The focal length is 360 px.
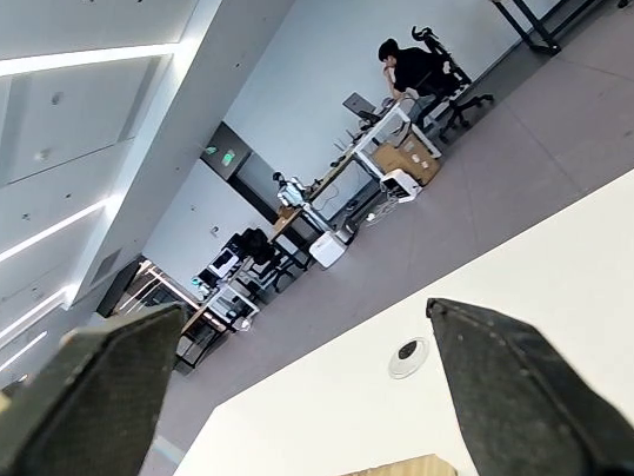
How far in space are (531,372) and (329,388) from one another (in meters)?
0.504

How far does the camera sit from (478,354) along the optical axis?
0.073 m

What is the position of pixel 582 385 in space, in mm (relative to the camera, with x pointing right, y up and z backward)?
(44, -24, -57)

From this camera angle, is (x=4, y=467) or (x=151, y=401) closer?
(x=4, y=467)

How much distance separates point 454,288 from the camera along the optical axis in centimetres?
47.7

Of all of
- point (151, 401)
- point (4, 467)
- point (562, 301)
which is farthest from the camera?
point (562, 301)

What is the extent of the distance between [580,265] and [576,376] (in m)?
0.354

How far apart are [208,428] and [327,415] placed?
19.87 inches

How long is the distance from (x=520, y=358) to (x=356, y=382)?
1.476 feet

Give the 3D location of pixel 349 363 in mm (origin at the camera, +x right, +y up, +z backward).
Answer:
(50, -191, -526)

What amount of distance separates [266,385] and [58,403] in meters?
0.733

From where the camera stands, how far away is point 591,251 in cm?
34.7

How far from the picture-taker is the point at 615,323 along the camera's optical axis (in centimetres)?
27.1

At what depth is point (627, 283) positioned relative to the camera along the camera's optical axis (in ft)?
0.952

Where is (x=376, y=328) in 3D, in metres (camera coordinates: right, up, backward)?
(0.093, -0.140, -0.541)

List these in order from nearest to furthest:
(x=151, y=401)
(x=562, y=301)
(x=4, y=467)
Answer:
(x=4, y=467) < (x=151, y=401) < (x=562, y=301)

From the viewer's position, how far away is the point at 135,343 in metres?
0.072

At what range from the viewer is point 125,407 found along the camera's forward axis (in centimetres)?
6.6

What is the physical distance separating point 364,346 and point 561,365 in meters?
0.492

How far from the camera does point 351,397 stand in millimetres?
457

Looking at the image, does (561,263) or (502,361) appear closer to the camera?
(502,361)

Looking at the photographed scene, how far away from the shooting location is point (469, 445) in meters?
0.078
